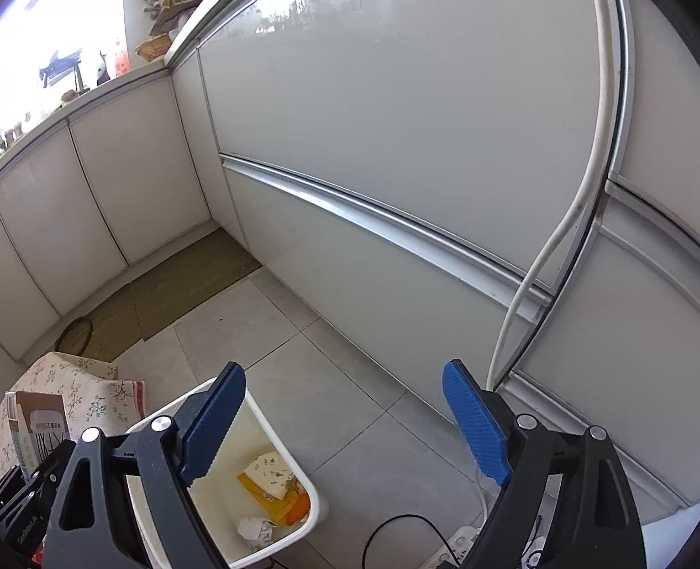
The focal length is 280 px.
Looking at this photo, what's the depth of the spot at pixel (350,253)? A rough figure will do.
39 cm.
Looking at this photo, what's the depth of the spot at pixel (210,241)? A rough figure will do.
105 cm.
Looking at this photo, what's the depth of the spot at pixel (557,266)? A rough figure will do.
17 cm.
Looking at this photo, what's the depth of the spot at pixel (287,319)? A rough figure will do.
74 cm.
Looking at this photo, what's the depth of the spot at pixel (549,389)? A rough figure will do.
23 cm.
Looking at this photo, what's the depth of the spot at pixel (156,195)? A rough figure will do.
82 cm.
